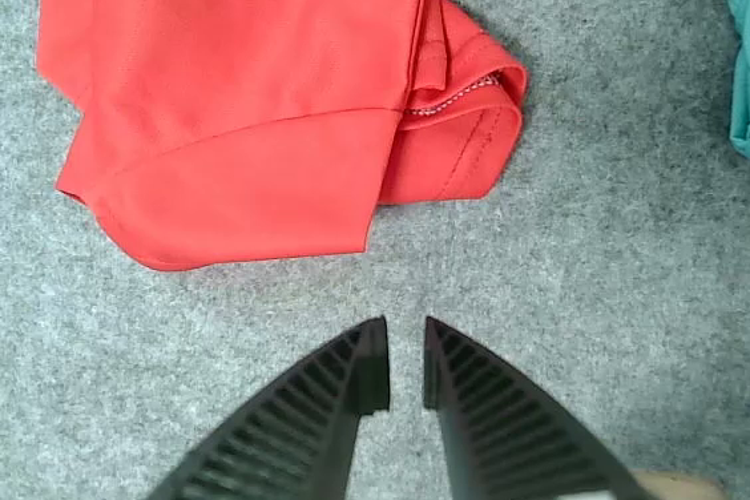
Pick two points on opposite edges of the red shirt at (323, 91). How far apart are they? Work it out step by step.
Real size ≈ 19.7 cm
Opposite edges: (60, 91), (524, 91)
Size in pixels = 524 − 60 = 464 px
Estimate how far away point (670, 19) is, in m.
0.223
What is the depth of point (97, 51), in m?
0.221
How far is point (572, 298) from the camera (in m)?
0.238
